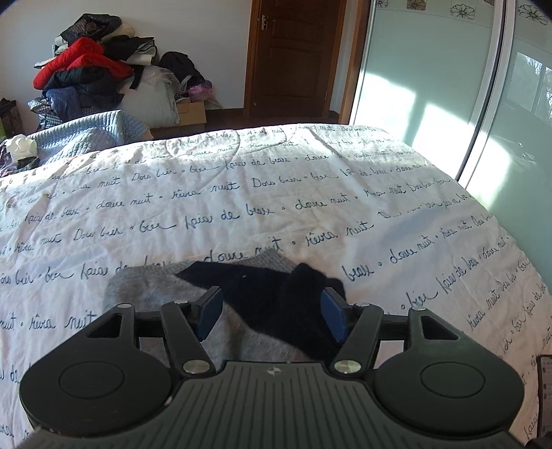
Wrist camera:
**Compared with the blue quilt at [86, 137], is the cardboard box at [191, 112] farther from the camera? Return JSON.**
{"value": true}

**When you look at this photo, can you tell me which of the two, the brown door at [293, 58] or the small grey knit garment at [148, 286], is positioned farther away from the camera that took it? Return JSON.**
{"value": "brown door"}

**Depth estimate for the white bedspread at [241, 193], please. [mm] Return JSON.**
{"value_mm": 372}

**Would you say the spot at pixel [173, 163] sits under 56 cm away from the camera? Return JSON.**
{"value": true}

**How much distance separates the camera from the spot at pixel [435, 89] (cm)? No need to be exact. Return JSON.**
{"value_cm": 76}

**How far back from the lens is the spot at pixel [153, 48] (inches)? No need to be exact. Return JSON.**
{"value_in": 57}

